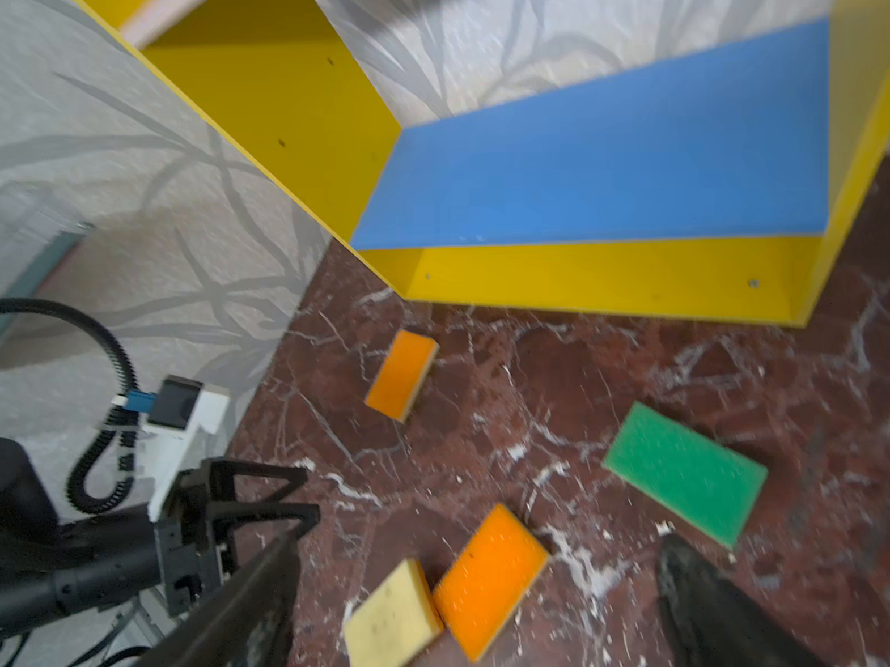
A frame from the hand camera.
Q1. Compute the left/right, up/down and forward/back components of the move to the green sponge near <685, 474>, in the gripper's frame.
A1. Right 18.5 cm, down 16.9 cm, forward 18.9 cm.

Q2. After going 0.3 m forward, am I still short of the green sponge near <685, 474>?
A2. No.

